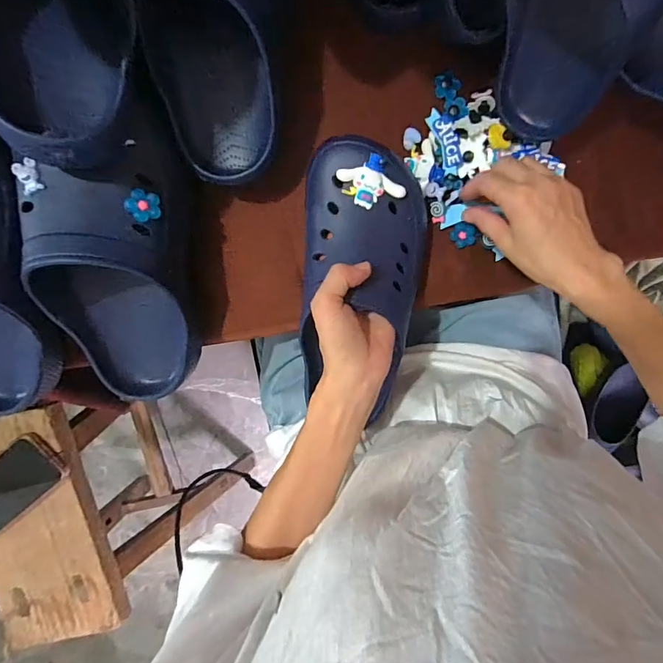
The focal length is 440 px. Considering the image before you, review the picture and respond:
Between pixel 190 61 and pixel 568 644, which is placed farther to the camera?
pixel 190 61

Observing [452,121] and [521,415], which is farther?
[521,415]

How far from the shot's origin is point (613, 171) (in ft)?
1.332

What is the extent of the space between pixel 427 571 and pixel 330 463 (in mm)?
138

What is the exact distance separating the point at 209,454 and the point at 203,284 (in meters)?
0.902

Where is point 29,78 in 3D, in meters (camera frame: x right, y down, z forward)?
(-0.195, -0.169, 0.315)

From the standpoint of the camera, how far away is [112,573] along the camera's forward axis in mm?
711

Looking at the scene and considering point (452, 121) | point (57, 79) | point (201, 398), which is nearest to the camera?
point (57, 79)

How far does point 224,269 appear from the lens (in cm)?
45.4

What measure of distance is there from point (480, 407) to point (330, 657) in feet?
0.982

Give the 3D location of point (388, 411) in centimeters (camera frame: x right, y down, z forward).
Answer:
(6.5, 8.4, 46.1)

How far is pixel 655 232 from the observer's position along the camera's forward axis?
424mm

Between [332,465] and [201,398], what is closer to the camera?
[332,465]

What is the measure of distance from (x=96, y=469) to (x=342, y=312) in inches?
49.07

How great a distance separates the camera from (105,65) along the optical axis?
315mm

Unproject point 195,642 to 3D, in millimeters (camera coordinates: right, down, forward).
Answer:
(-78, 187, 283)

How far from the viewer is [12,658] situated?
1425mm

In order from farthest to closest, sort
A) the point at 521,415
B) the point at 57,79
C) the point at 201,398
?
the point at 201,398
the point at 521,415
the point at 57,79

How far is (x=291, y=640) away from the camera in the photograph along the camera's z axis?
0.738 feet

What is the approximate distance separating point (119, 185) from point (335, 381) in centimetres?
22.8

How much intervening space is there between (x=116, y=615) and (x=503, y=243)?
0.771 metres

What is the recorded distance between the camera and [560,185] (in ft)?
1.058

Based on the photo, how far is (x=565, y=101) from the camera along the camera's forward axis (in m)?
0.345
